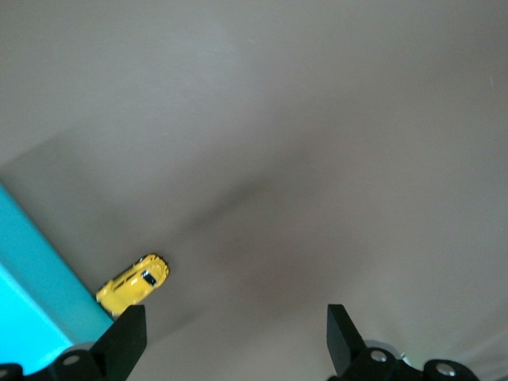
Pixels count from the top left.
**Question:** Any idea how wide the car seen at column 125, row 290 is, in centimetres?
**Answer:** 4.8 centimetres

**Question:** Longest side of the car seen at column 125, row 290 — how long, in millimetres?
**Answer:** 109 millimetres

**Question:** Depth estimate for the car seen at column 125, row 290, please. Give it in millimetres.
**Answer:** 424 millimetres

